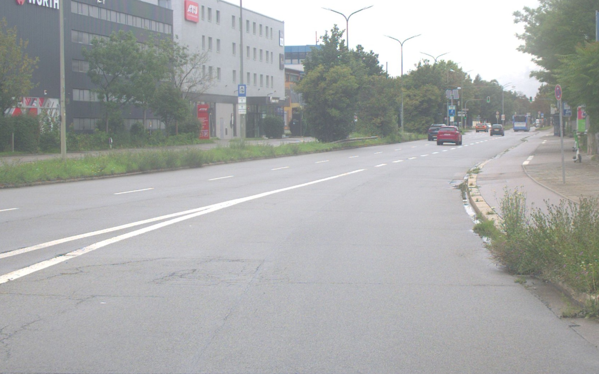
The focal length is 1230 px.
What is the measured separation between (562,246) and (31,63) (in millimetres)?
64792

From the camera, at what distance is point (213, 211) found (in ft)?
80.6

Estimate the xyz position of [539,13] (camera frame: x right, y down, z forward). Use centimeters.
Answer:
(1425, -1026, 7332)

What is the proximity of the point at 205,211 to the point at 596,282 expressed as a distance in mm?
13654

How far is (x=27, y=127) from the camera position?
7507 cm

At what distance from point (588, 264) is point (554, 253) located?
110 centimetres

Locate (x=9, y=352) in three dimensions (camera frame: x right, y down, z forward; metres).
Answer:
(-2.12, 1.20, 9.02)

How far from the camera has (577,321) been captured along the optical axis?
10798 mm

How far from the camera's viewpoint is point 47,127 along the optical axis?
76510 millimetres

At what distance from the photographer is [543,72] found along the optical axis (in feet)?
257

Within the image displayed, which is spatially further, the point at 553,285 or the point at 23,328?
the point at 553,285

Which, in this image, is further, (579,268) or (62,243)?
(62,243)

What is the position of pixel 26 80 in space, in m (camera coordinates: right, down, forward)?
(-16.45, -6.42, 74.35)

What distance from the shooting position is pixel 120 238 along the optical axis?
18343 millimetres

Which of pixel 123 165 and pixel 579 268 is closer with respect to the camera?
pixel 579 268

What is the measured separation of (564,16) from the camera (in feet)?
223

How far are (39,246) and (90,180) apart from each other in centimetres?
1954

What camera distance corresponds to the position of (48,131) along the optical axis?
76503mm

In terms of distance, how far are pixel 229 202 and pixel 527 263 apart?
13115mm

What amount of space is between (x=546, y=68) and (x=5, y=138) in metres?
33.8

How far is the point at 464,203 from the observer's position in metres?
28.0

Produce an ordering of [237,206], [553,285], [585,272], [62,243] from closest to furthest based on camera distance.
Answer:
[585,272] → [553,285] → [62,243] → [237,206]

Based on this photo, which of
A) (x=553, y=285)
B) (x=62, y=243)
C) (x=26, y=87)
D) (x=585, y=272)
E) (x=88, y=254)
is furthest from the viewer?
(x=26, y=87)
